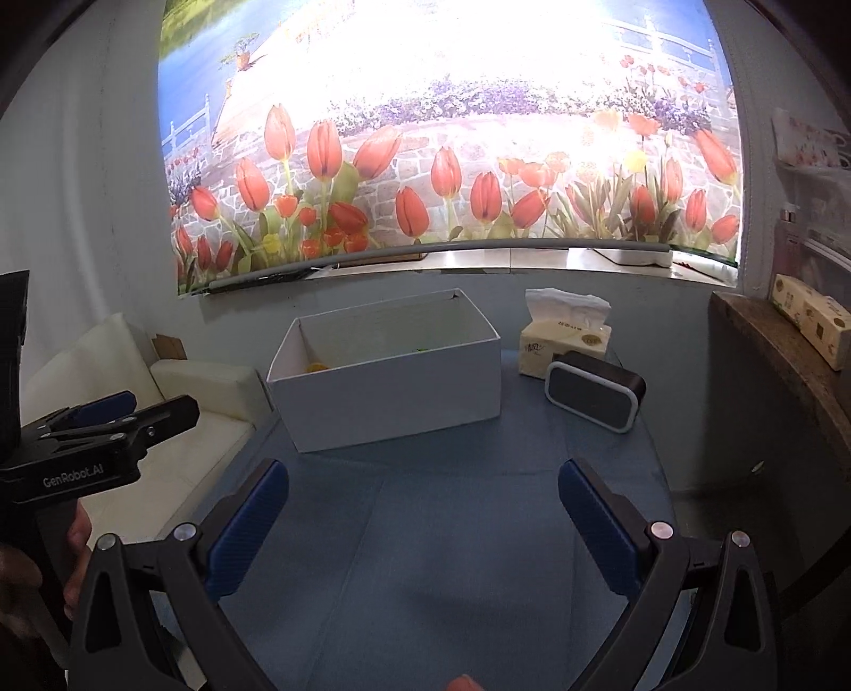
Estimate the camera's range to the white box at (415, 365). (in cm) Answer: 37.4 centimeters
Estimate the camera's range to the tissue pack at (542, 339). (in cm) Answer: 45.7 centimeters
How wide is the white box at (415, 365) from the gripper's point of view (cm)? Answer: 27.8 centimeters
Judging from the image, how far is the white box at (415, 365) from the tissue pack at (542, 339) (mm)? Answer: 207 millimeters
